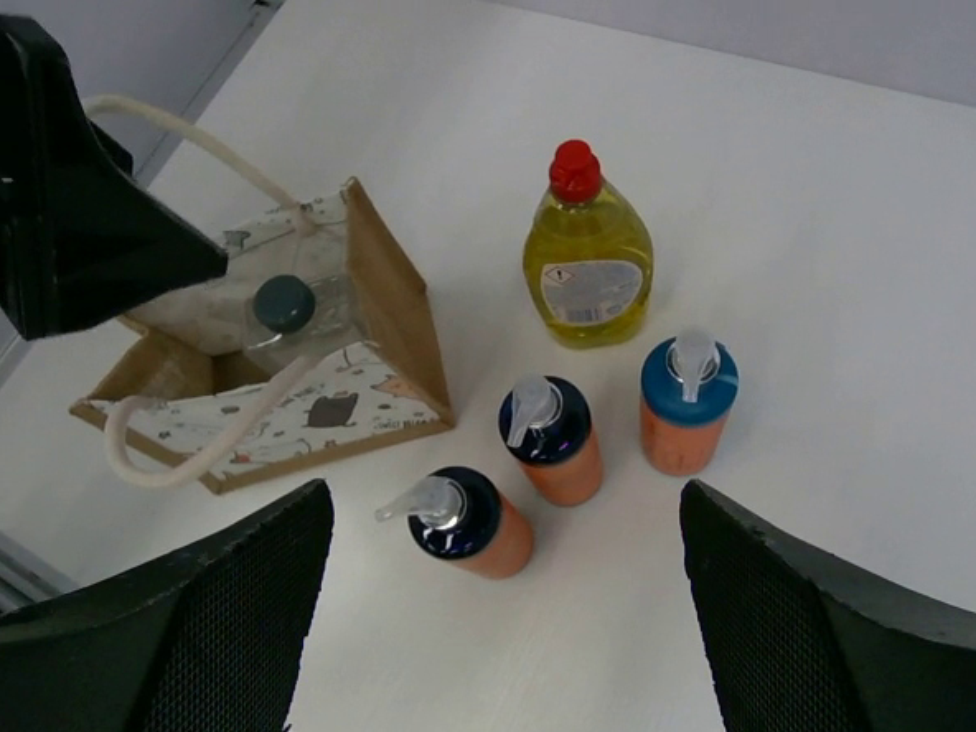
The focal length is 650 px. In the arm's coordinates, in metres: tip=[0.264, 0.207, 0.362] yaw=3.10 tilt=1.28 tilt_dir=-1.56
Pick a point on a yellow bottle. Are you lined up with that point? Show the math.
Yellow bottle: pixel (587, 254)
Going straight down, the gripper lands at: (590, 613)
Offset right in the image: about 0.015 m
Offset up in the image: about 0.211 m
Image right, in the arm's axes = (cos(yaw), sin(yaw)) = (cos(3.10), sin(3.10)) = (-0.999, 0.042)
Image up, in the arm's axes = (-sin(yaw), cos(yaw)) = (-0.042, -0.999)
Move = offset right * image right + offset up * image up = 0.015 * (-0.999, 0.042) + 0.211 * (-0.042, -0.999) = (-0.024, -0.210) m
New position = tip + move = (0.264, 0.207) + (-0.024, -0.210) = (0.240, -0.003) m
Length of the move = sqrt((-0.024)^2 + (-0.210)^2) = 0.211 m
Lined up (within 0.02 m)? 0.211 >= 0.02, so no
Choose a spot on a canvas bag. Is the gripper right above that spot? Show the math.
Canvas bag: pixel (228, 437)
Going straight down, the gripper lands at: (590, 613)
Offset right in the image: about -0.166 m
Offset up in the image: about 0.069 m
Image right, in the arm's axes = (cos(yaw), sin(yaw)) = (cos(3.10), sin(3.10)) = (-0.999, 0.042)
Image up, in the arm's axes = (-sin(yaw), cos(yaw)) = (-0.042, -0.999)
Move = offset right * image right + offset up * image up = -0.166 * (-0.999, 0.042) + 0.069 * (-0.042, -0.999) = (0.163, -0.076) m
New position = tip + move = (0.264, 0.207) + (0.163, -0.076) = (0.427, 0.131) m
Length of the move = sqrt(0.163^2 + (-0.076)^2) = 0.180 m
Lined up (within 0.02 m)? 0.180 >= 0.02, so no
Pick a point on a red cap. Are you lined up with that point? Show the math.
Red cap: pixel (576, 180)
Going straight down, the gripper lands at: (590, 613)
Offset right in the image: about 0.013 m (measured parallel to the ground, though from here the point appears left of the landing spot)
Offset up in the image: about 0.215 m
Image right, in the arm's axes = (cos(yaw), sin(yaw)) = (cos(3.10), sin(3.10)) = (-0.999, 0.042)
Image up, in the arm's axes = (-sin(yaw), cos(yaw)) = (-0.042, -0.999)
Move = offset right * image right + offset up * image up = 0.013 * (-0.999, 0.042) + 0.215 * (-0.042, -0.999) = (-0.022, -0.214) m
New position = tip + move = (0.264, 0.207) + (-0.022, -0.214) = (0.242, -0.007) m
Length of the move = sqrt((-0.022)^2 + (-0.214)^2) = 0.215 m
Lined up (within 0.02 m)? 0.215 >= 0.02, so no
